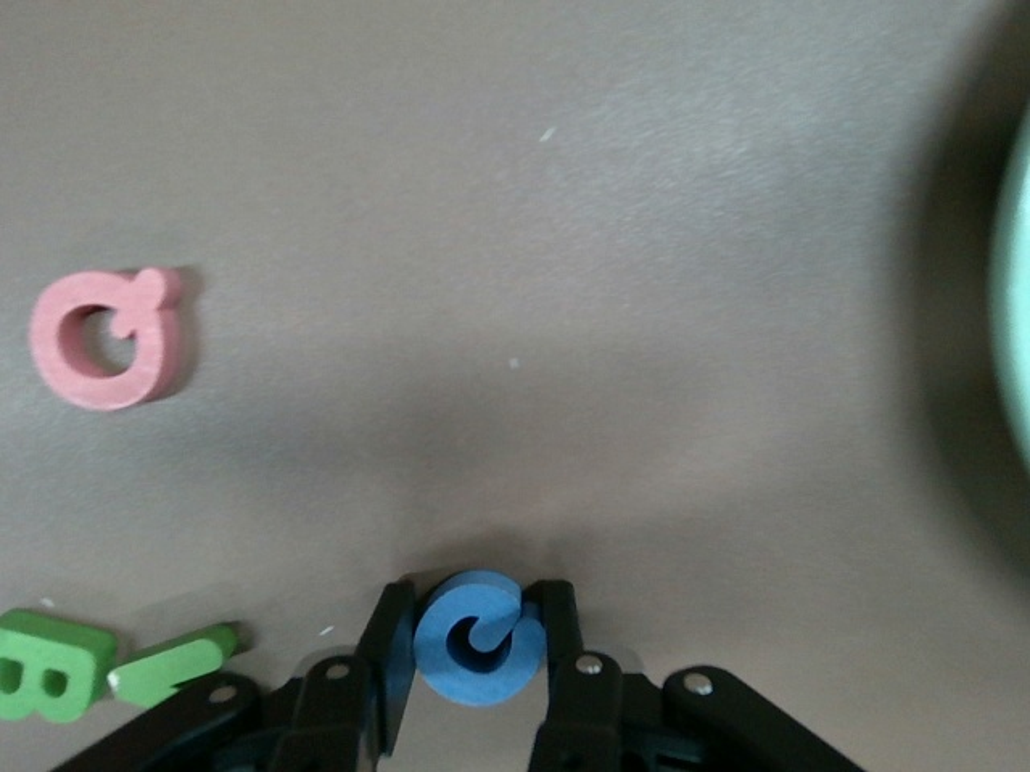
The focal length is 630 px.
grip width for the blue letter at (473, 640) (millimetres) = 31
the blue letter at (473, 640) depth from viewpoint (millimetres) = 149
